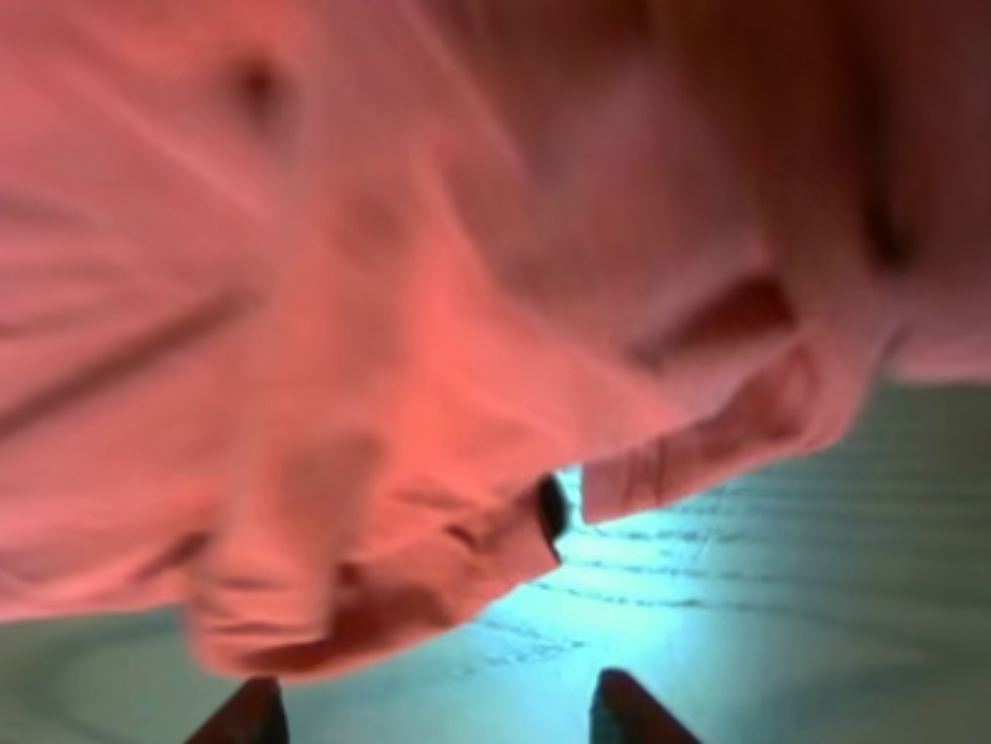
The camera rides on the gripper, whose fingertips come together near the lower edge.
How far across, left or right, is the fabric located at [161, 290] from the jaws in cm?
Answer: 6.3 to the left
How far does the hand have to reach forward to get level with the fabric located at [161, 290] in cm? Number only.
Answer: 11.1
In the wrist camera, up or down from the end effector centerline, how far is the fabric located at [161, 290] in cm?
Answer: 2.5 up
